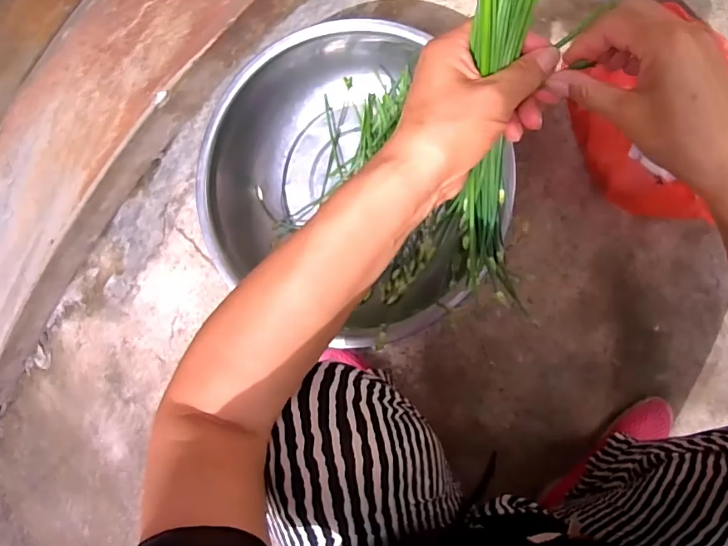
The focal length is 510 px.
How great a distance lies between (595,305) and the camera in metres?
0.612

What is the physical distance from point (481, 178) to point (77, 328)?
752 mm

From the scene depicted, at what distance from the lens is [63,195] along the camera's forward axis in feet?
2.092

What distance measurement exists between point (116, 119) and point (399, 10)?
407 mm

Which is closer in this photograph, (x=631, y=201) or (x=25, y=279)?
(x=631, y=201)

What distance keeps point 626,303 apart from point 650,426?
0.172 meters

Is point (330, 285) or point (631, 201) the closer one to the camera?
point (330, 285)

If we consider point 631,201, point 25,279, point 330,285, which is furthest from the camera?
point 25,279

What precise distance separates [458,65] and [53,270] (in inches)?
27.50

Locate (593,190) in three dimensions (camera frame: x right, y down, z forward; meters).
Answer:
(0.289, -0.106, 0.599)

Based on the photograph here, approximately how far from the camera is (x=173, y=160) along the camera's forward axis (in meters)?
0.711

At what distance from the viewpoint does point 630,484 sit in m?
0.377

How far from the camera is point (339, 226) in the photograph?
26.9cm

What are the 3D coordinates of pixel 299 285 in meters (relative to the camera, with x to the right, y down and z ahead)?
(-0.035, 0.007, 0.276)

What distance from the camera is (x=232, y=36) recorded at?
0.606 metres

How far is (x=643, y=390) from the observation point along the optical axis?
60.9 cm

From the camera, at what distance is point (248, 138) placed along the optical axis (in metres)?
0.607

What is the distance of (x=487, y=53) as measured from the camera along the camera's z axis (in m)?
0.256

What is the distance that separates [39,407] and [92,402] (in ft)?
0.542

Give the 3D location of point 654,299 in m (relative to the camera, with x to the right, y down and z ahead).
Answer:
(0.378, 0.035, 0.593)

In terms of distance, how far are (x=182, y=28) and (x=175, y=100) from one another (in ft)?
0.316

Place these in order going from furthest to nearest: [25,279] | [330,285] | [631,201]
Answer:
[25,279] → [631,201] → [330,285]
